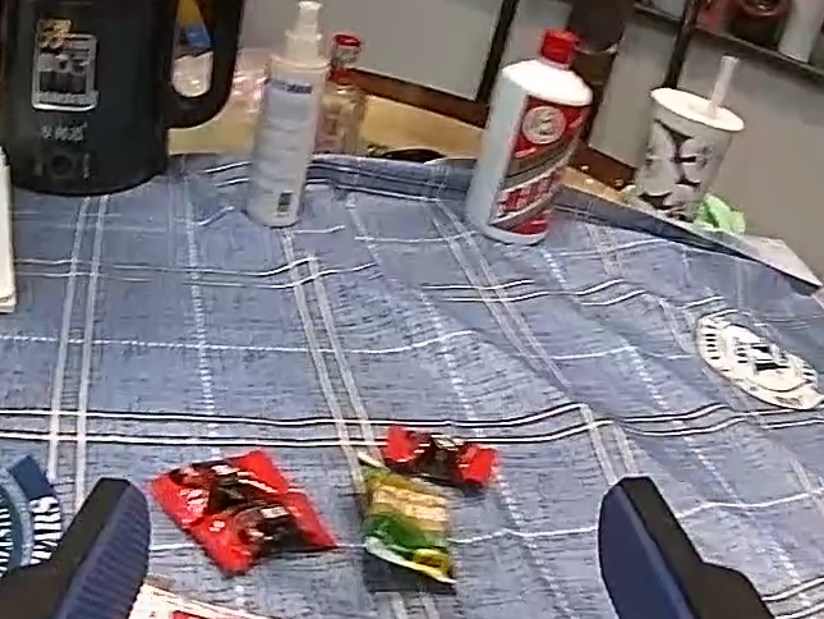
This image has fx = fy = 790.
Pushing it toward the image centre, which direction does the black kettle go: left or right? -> Right
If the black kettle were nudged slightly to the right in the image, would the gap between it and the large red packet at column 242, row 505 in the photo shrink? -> Yes
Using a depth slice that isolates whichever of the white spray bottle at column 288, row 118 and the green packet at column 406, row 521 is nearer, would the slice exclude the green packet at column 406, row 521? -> No
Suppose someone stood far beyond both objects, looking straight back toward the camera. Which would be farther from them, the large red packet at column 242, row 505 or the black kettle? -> The large red packet
